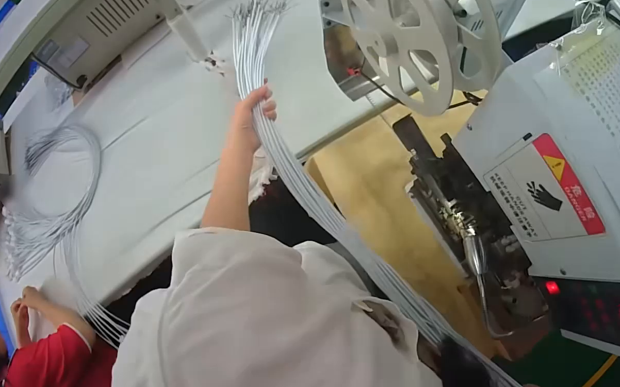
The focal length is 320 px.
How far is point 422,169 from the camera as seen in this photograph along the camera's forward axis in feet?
1.72

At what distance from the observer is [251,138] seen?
499mm

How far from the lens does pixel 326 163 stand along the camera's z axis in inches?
26.44

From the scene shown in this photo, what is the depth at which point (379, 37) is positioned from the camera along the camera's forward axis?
248mm

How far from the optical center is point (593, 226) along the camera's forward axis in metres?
0.17

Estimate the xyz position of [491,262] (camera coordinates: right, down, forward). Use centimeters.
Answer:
(30.5, 11.9, 46.5)

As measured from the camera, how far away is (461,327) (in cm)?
57.4

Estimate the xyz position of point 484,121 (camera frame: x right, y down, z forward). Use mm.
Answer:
(158, -68, 253)

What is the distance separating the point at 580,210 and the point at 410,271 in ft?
1.48

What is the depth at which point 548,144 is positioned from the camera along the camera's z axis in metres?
0.18

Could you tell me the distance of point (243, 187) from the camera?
1.510 feet

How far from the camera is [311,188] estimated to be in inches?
20.54

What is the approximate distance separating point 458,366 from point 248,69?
22.21 inches

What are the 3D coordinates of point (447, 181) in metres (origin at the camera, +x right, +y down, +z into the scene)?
(0.219, -0.021, 0.474)

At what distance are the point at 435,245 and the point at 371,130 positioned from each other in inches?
11.07
